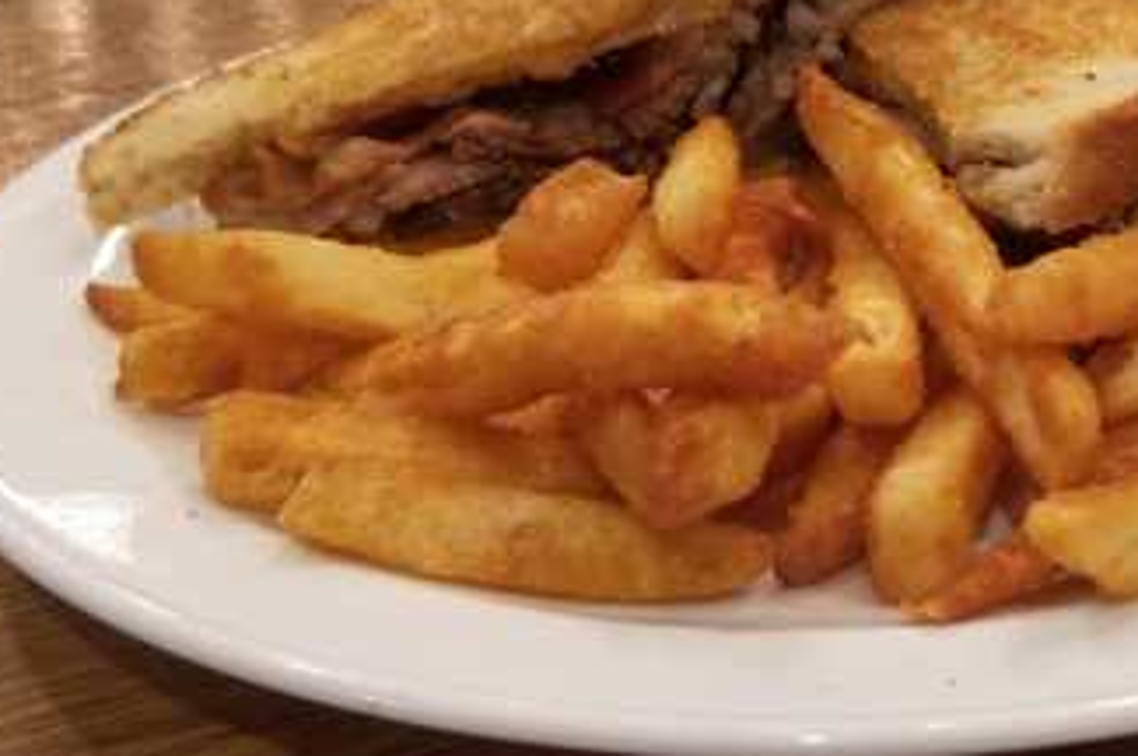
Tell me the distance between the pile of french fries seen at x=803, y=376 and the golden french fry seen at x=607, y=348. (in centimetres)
The 3D distance between the pile of french fries seen at x=803, y=376 and the golden french fry seen at x=607, y=348 comes to 2.7 centimetres.
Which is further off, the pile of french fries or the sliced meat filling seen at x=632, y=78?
As for the pile of french fries and the sliced meat filling seen at x=632, y=78, the farther away is the sliced meat filling.
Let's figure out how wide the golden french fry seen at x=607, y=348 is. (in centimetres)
A gripper closing on the golden french fry seen at x=607, y=348 needs an opening of about 1.5 centimetres.
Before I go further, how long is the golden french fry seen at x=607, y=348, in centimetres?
Along its longest axis, the golden french fry seen at x=607, y=348 measures 6.8 centimetres.
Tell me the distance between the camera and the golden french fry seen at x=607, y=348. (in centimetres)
The distance from the camera to the golden french fry seen at x=607, y=348 comes out to 42.9 centimetres.
